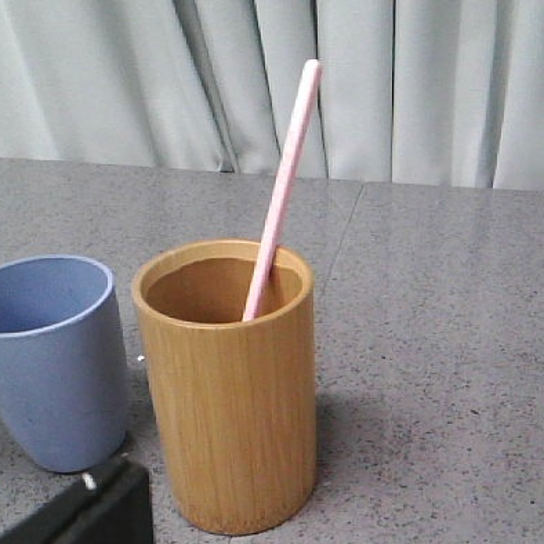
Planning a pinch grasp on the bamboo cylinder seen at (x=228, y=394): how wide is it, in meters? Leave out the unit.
0.077
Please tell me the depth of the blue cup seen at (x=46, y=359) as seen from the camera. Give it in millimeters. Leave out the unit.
331
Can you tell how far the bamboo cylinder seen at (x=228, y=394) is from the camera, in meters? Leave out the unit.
0.301
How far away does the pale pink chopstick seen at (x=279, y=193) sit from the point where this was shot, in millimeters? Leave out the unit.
325
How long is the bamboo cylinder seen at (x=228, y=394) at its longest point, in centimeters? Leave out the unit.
14.9
